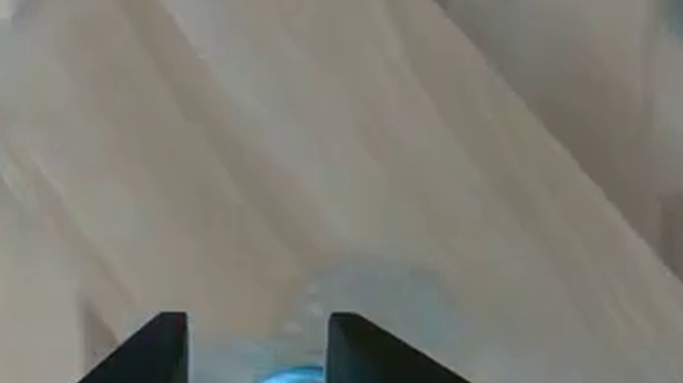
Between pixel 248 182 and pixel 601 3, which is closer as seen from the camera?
pixel 248 182

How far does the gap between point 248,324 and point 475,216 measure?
103 millimetres

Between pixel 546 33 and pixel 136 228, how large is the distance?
0.660ft

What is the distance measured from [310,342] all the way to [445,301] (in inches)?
2.27

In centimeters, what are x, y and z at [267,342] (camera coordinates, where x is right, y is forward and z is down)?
(-3.2, 31.6, 6.5)

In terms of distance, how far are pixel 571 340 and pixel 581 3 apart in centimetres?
14.7

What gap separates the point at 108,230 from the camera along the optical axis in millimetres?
326

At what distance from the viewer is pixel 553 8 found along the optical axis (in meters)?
0.351

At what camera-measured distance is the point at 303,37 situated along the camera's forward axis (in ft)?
1.045

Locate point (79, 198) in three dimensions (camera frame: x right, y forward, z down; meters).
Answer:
(-0.121, 0.328, 0.003)

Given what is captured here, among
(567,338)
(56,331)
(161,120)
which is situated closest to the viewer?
(567,338)

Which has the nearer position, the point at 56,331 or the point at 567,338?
the point at 567,338

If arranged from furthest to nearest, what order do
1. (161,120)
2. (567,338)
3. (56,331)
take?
(56,331) → (161,120) → (567,338)

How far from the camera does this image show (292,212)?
12.49 inches

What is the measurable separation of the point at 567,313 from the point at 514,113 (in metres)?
0.080

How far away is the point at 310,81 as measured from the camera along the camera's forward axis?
31.8cm

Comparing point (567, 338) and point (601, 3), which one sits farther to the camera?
point (601, 3)

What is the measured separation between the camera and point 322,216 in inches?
12.43

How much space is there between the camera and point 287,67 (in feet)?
1.046

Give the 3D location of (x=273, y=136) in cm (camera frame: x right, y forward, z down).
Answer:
(-3.0, 31.9, -2.3)

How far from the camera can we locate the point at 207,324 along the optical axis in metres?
0.320

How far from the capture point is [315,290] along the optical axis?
1.034 feet

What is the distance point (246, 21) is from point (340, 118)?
0.059 m
